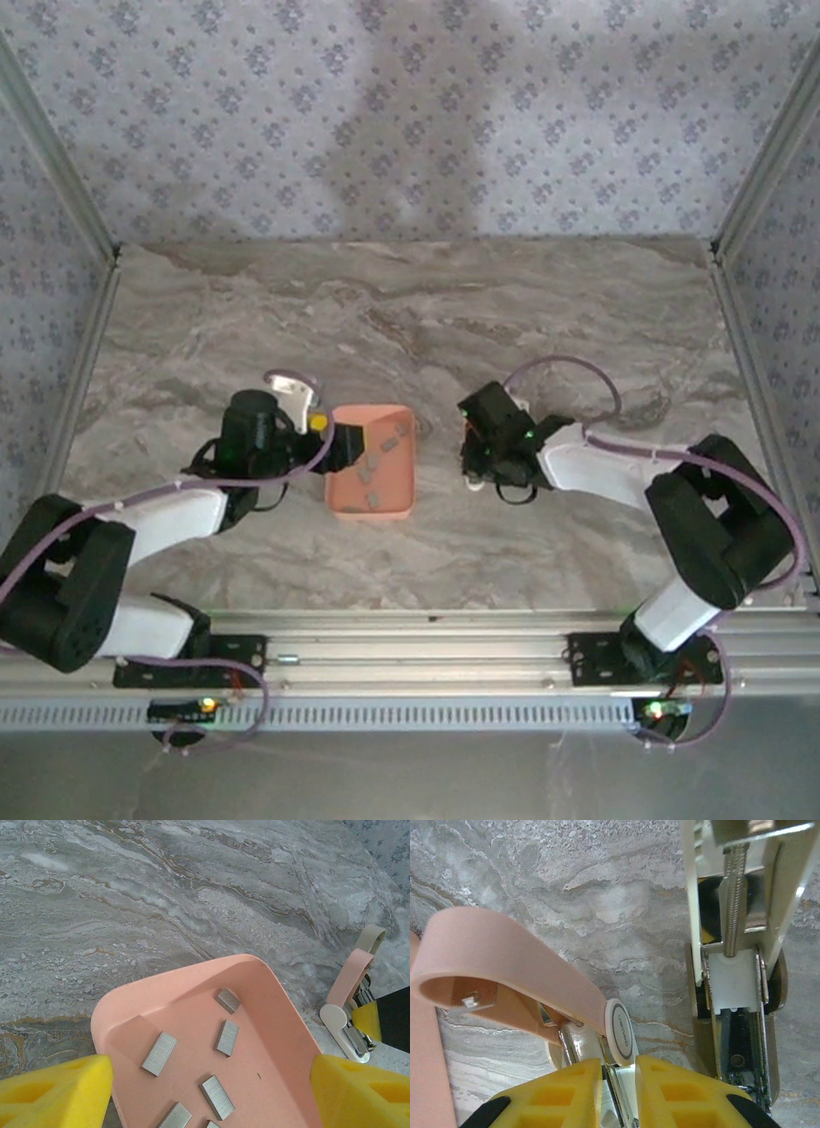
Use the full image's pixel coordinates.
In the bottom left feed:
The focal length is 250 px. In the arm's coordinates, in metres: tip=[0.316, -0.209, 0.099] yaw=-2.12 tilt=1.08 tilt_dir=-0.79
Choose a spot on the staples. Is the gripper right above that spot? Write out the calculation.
Staples: at (227, 1038)
Spot straight below the gripper: (157, 1097)
Error right in the picture ≈ 0.047 m
Error up in the picture ≈ 0.043 m
Picture right, in the arm's axes = (cos(yaw), sin(yaw)) = (cos(-2.12), sin(-2.12)) = (-0.522, -0.853)
Picture up, in the arm's axes = (-sin(yaw), cos(yaw)) = (0.853, -0.522)
Move = error right × picture right + error up × picture up = 0.047 × (-0.522, -0.853) + 0.043 × (0.853, -0.522) = (0.012, -0.063) m
New position = tip + move = (0.316, -0.209) + (0.012, -0.063) = (0.328, -0.272) m
Distance to move = √(0.012² + (-0.063)²) = 0.064 m
Lined up (within 0.02 m)? 0.064 ≥ 0.02, so no
